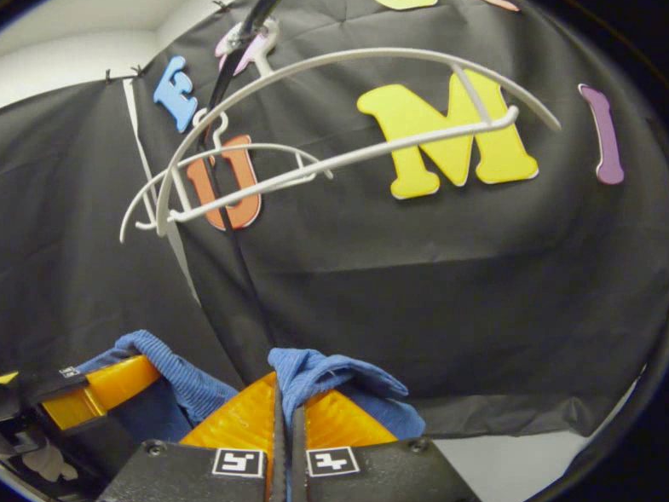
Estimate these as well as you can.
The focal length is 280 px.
(1) how far away is the surface at (163, 264) from the camera in this shot
In m, please.
Solution: 0.874
(2) How far is it from the surface at (363, 298) over to the surface at (183, 307)? In m, please.
Solution: 0.696
(3) Between the surface at (501, 227) and the surface at (486, 233), what's the distance? In m, please.
Solution: 0.042
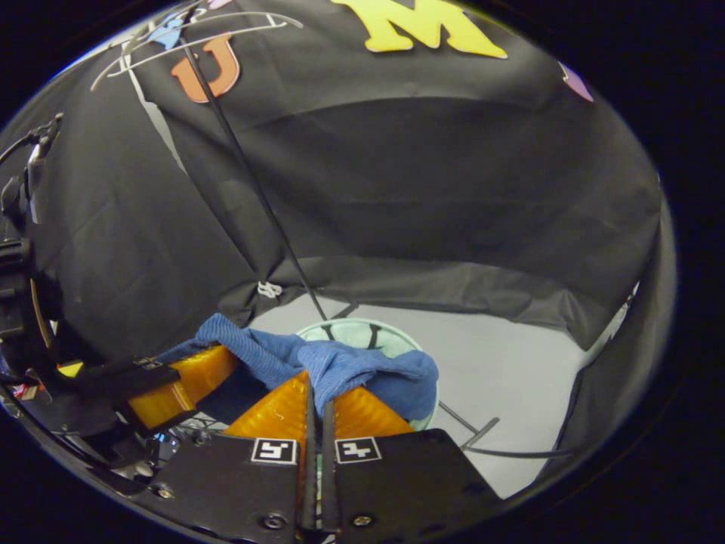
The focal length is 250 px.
(4) how far away is the surface at (444, 305) from the camera in this shot
In m, please.
Solution: 0.986
(5) How far is it from the surface at (451, 271) over to the surface at (266, 102)? In m, please.
Solution: 0.899
(6) Between the surface at (427, 313) and the surface at (308, 456), what's the distance? In m, please.
Solution: 1.005
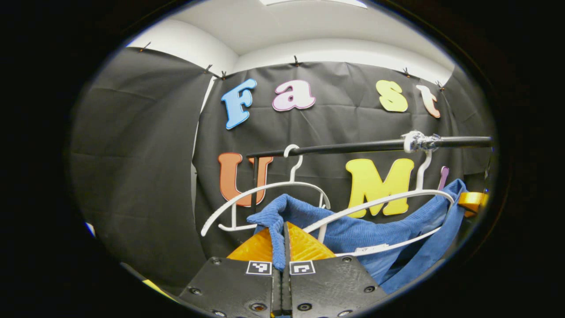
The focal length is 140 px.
(7) how far away is the surface at (195, 159) from the camera in this shot
In m, please.
Solution: 0.696
(8) How far is it from the surface at (176, 185) over to the surface at (303, 213)? In m, please.
Solution: 0.704
(9) Between the surface at (195, 159) and the surface at (375, 244), what's the distance? In m, please.
Solution: 0.852
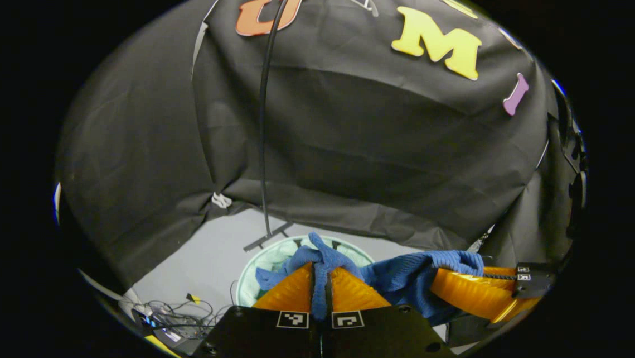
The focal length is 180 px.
(10) how far away is the surface at (466, 193) from the camera in this shot
In m, please.
Solution: 0.655
(11) How far is it from the surface at (216, 159) over to the surface at (311, 227)? In m, please.
Solution: 0.651
(12) Between the surface at (190, 119) and the surface at (294, 122), what's the distance? In m, please.
Solution: 0.486
